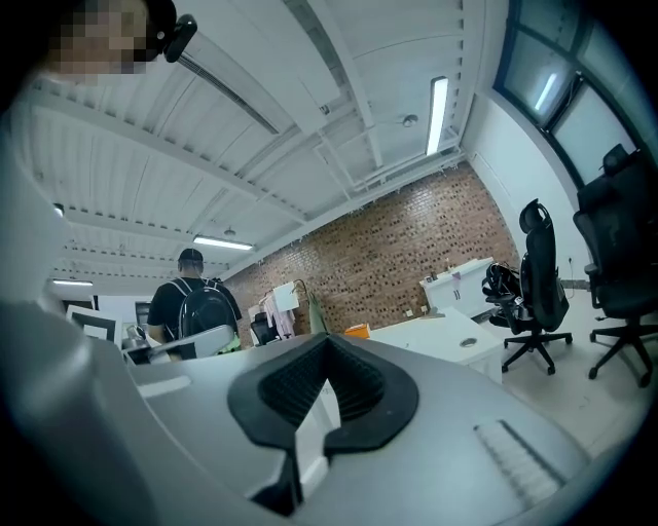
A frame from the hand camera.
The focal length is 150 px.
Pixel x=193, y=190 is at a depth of 163.8 cm.
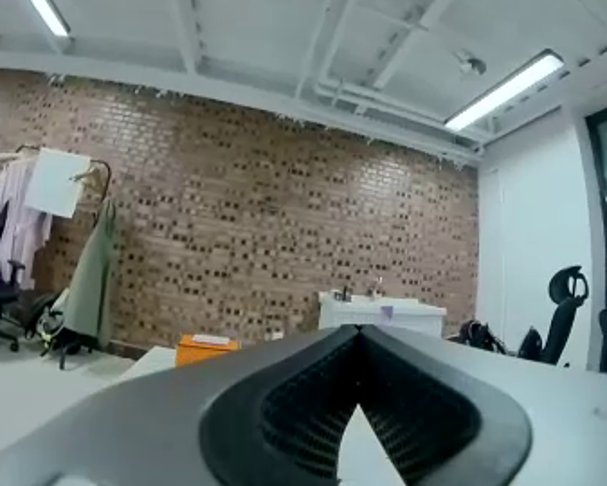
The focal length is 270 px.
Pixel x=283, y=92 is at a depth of 249.2 cm.
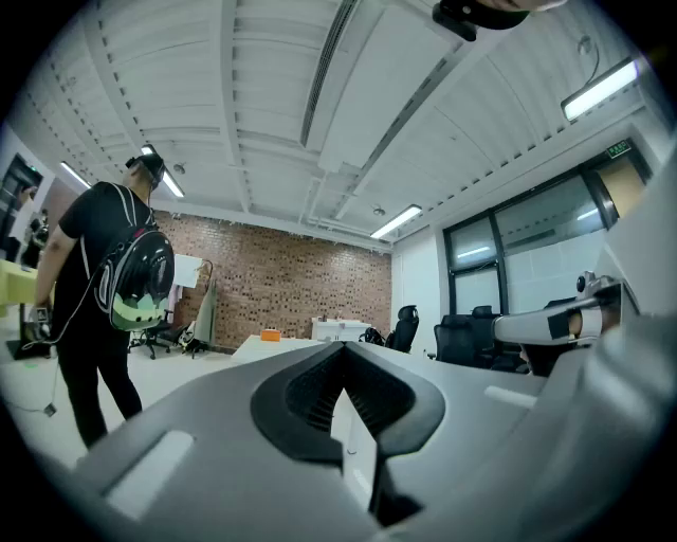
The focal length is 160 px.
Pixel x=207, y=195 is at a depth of 248.5 cm.
